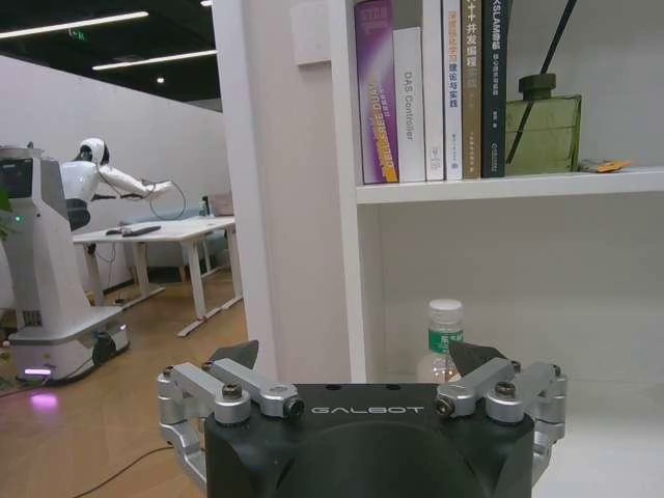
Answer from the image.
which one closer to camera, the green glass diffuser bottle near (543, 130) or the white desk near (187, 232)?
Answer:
the green glass diffuser bottle
